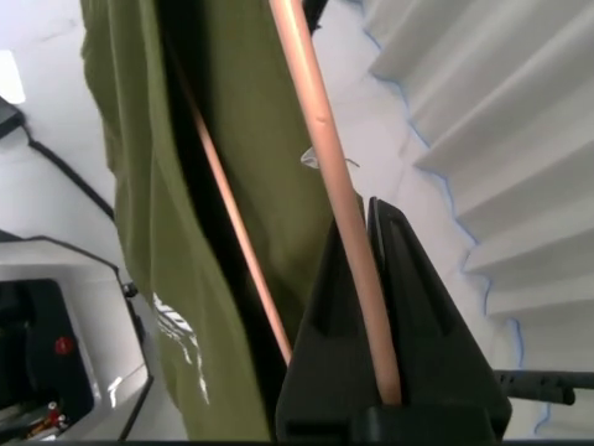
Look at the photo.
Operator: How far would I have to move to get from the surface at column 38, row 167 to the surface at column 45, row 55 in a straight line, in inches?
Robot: 13.7
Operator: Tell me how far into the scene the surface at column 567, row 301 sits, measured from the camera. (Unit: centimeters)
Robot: 104.0
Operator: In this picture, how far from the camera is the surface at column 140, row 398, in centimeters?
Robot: 80.4
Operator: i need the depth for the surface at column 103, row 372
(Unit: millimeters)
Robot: 795
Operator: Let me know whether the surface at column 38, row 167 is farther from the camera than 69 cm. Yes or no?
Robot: yes
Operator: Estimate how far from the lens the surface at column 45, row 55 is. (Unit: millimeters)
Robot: 1191
